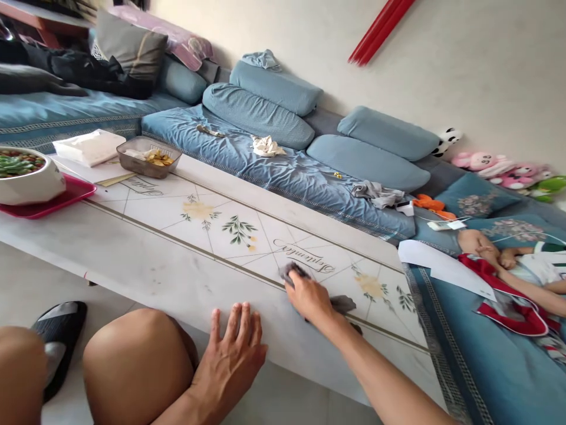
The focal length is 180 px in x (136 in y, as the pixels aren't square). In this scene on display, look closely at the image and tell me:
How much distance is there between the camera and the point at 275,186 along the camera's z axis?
1062mm

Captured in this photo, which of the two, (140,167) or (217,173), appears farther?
(217,173)

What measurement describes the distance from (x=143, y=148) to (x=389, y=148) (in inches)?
60.12

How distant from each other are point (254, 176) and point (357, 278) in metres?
0.784

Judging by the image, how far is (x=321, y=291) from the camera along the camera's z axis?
1.397ft

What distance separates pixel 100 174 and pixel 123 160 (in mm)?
89

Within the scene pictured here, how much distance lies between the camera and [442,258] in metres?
1.079

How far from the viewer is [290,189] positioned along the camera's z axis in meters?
1.065

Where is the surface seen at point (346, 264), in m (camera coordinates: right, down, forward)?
(0.198, 0.225, 0.641)

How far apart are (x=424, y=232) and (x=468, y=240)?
0.649 ft

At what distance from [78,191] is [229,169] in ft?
2.399

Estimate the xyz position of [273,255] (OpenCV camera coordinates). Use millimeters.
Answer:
(-31, 163, 527)

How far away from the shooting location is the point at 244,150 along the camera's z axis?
1049 millimetres

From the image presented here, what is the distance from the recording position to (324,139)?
1.415 m

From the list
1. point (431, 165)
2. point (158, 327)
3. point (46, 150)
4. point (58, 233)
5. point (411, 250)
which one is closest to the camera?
point (158, 327)

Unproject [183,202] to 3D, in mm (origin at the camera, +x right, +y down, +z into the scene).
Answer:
(-307, -42, 524)

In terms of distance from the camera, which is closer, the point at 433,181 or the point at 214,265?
the point at 214,265

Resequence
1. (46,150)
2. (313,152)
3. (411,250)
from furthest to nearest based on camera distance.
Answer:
(313,152) → (411,250) → (46,150)

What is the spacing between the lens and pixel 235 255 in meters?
0.471

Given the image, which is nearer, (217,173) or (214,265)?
(214,265)

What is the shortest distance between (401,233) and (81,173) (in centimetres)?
148.0

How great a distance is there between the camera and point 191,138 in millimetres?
955

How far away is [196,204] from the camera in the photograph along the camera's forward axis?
53.8cm
